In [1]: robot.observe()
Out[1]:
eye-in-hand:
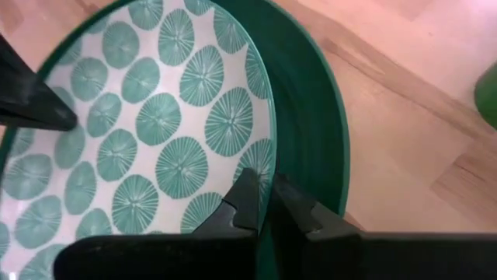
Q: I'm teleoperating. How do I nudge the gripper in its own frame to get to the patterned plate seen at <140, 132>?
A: 0.081 meters left, then 0.001 meters up, then 0.060 meters forward
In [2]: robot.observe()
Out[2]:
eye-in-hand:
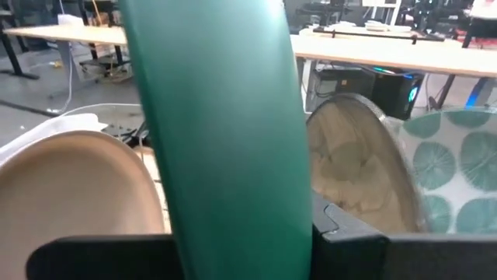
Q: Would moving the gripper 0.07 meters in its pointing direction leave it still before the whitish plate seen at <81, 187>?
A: yes
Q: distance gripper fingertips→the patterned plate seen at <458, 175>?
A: 0.131 meters
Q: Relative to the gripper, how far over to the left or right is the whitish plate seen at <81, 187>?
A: 0.170 meters left
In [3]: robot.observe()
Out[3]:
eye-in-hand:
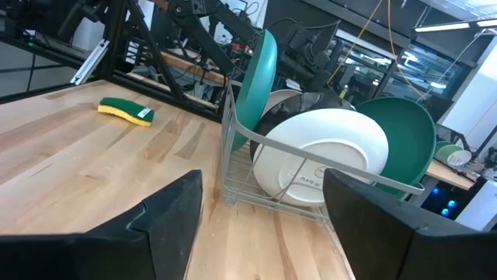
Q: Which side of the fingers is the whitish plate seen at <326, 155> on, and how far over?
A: 0.102 meters right
